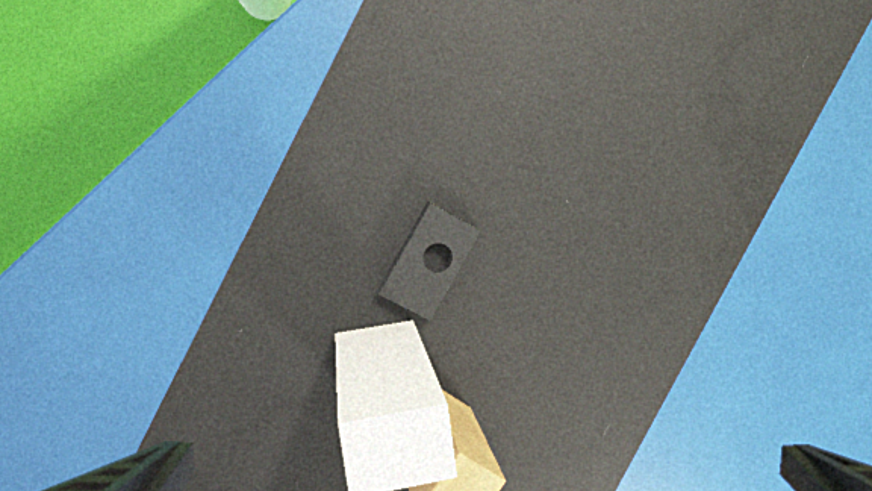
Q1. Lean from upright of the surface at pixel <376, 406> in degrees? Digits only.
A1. 0

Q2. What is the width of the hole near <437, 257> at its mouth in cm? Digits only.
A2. 1.8

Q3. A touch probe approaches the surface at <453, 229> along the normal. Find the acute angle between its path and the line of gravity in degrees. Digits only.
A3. 1

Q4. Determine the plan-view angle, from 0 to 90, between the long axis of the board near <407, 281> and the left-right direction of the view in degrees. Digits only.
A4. 60

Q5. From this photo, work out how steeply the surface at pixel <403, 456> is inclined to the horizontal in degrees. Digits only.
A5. 0

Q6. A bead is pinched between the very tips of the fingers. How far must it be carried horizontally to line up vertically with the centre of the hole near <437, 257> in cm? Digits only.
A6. 4.4

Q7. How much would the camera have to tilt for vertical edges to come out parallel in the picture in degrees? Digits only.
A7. 77

